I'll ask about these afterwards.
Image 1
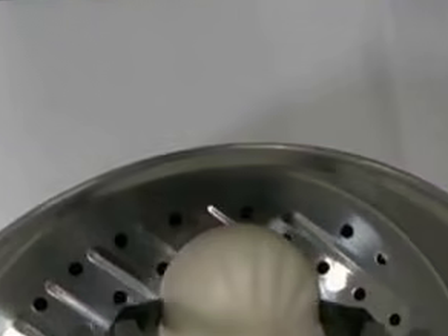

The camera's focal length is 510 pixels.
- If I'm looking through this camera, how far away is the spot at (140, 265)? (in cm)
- It's 25.2 centimetres away.
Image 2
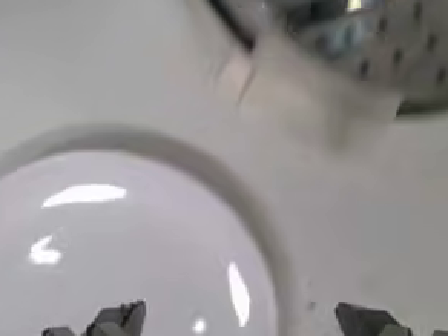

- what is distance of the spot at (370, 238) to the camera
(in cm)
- The spot at (370, 238) sits about 48.1 centimetres away.
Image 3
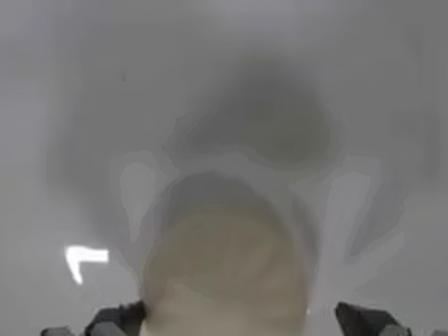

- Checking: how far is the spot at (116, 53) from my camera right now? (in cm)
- Approximately 24.2 centimetres.
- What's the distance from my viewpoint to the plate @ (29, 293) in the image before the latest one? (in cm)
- The plate @ (29, 293) in the image before the latest one sits about 44.0 centimetres away.
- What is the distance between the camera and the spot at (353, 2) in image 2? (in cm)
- Around 32.9 centimetres.
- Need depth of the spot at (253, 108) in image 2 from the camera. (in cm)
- The camera is 46.9 centimetres from the spot at (253, 108) in image 2.
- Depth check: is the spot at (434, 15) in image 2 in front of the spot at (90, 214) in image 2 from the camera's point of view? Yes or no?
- Yes
